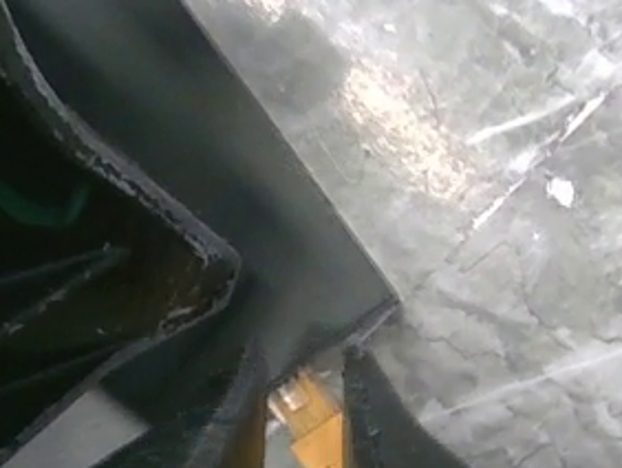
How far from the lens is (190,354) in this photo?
17.3 centimetres

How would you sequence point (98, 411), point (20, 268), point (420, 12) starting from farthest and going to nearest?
1. point (420, 12)
2. point (98, 411)
3. point (20, 268)

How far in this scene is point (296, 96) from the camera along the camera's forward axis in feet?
0.65

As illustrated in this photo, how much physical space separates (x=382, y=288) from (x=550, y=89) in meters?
0.06

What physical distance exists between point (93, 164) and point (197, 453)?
0.04m

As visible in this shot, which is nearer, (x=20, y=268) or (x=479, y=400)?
(x=20, y=268)

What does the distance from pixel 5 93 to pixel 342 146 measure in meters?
0.11

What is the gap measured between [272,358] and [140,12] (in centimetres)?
7.6

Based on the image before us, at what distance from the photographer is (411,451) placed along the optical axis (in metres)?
0.10

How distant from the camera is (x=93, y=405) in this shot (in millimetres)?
175

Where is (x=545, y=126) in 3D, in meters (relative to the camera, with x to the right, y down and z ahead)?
(0.051, -0.023, 0.189)

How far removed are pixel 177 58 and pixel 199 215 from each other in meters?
0.03

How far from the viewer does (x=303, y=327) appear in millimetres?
173

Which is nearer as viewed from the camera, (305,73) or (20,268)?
(20,268)

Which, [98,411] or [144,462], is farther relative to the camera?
[98,411]

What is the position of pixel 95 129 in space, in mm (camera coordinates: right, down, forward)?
(-43, -21, 177)

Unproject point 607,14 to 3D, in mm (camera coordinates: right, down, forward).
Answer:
(65, -48, 189)

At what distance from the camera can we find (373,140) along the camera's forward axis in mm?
195

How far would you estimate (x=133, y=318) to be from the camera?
0.14 m

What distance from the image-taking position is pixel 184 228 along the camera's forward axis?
136 millimetres

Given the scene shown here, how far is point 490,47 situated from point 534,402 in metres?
0.08

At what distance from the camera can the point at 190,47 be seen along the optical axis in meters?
0.18

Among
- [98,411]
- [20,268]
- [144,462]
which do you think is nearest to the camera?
[144,462]
